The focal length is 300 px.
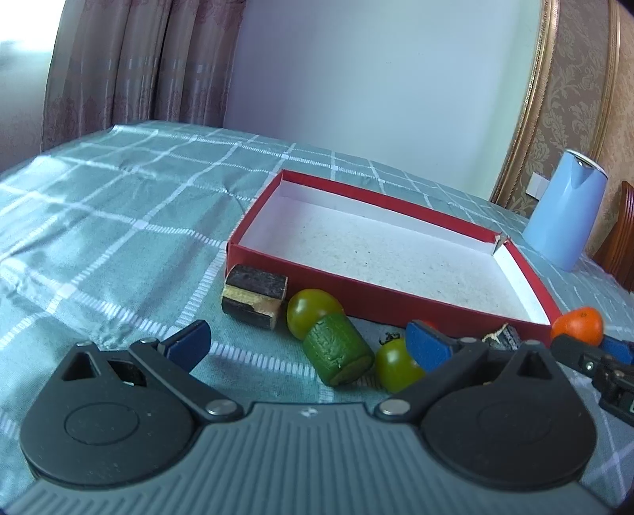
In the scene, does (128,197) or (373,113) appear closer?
(128,197)

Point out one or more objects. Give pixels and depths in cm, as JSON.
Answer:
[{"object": "dark block", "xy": [253, 295], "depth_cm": 16.7}]

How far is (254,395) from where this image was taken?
0.445ft

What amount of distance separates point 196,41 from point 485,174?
1282 millimetres

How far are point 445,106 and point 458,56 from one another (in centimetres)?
22.5

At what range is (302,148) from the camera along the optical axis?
0.622 m

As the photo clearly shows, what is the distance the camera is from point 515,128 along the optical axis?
2.634 ft

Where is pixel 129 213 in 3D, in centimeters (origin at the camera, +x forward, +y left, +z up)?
(24.9, 17.4, 3.6)

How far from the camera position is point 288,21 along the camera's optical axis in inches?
38.29

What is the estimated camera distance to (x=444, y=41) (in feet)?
2.736

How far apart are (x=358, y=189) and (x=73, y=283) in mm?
317

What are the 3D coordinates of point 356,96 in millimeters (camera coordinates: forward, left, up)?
(1055, -190, 615)

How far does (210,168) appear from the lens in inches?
15.30

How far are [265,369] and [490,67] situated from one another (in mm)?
1241

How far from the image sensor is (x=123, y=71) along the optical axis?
0.633m

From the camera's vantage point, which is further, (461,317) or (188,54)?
(188,54)

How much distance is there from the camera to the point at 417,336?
0.121 m

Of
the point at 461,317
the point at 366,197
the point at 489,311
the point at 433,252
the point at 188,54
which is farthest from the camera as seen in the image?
the point at 188,54
